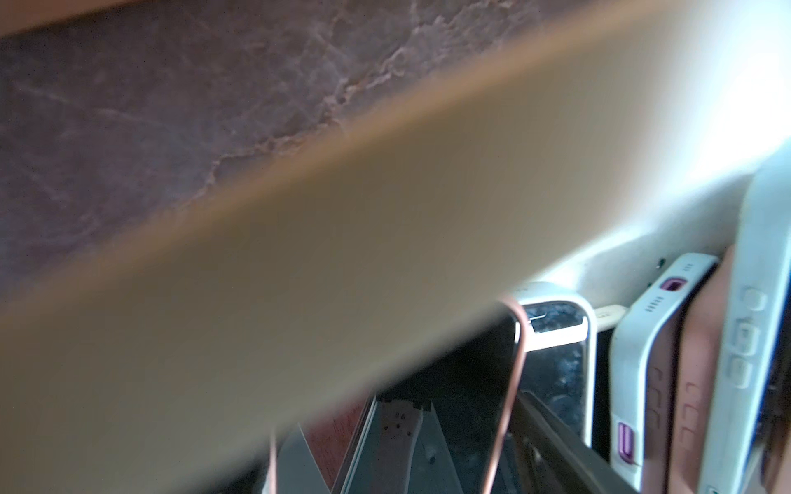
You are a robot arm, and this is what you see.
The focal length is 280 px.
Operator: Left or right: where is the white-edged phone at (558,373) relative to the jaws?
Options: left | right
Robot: right
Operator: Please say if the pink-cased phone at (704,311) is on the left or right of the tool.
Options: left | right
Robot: right
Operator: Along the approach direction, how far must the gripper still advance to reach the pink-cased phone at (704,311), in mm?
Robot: 16 millimetres
